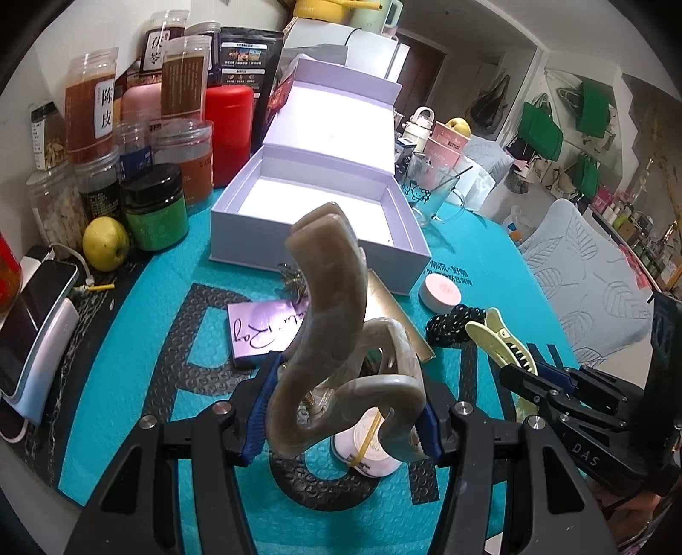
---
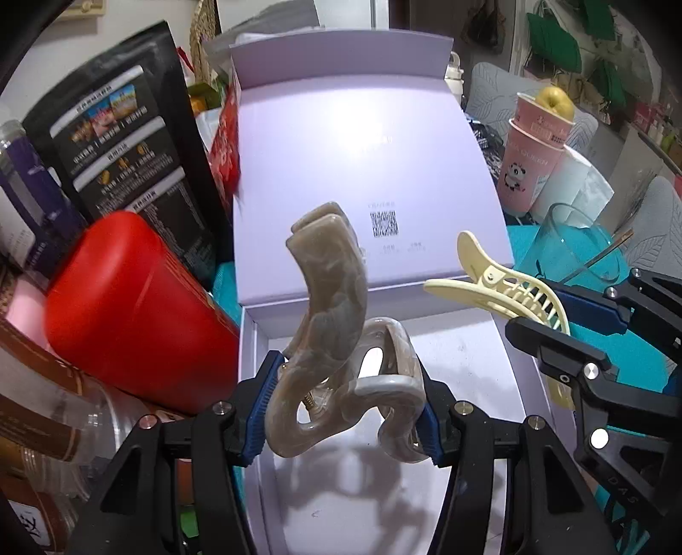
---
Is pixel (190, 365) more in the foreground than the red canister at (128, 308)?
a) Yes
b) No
b

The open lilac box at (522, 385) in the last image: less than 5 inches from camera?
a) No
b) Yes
a

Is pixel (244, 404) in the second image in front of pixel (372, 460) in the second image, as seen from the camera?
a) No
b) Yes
b

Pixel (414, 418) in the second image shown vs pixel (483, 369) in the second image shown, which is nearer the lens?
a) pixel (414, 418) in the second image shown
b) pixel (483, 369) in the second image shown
a

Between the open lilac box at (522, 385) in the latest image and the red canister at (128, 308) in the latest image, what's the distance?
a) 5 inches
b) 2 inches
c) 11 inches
c

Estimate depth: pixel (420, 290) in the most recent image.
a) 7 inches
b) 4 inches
a

